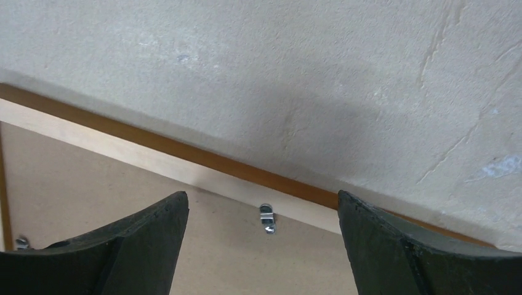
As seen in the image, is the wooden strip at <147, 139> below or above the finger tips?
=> above
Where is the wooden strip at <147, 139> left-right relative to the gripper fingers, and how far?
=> 0.070 meters left
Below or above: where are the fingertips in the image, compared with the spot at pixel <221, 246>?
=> above
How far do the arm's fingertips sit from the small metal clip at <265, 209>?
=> approximately 0.019 meters
